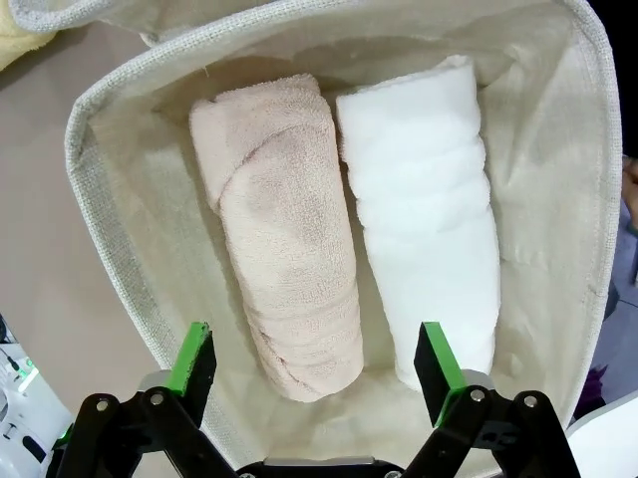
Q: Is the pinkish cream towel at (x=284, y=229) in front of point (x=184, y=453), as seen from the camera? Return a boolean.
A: false
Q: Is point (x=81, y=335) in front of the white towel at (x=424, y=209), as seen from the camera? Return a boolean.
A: false
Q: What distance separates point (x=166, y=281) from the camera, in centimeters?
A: Around 16.2 cm.
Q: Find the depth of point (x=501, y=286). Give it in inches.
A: Somewhere near 9.0 in.
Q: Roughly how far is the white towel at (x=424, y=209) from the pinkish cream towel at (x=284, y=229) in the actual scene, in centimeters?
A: Just about 6.9 cm.
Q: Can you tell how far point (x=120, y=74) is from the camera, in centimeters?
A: About 10.6 cm from the camera.
